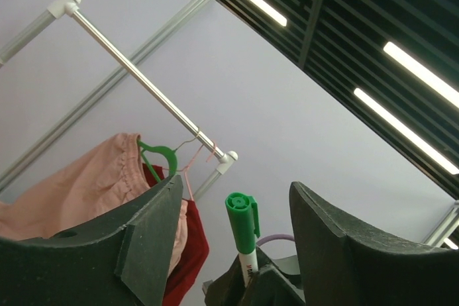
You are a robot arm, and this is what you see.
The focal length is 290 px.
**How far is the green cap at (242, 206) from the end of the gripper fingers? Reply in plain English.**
Right now, the green cap at (242, 206) is 0.8 inches from the gripper tips.

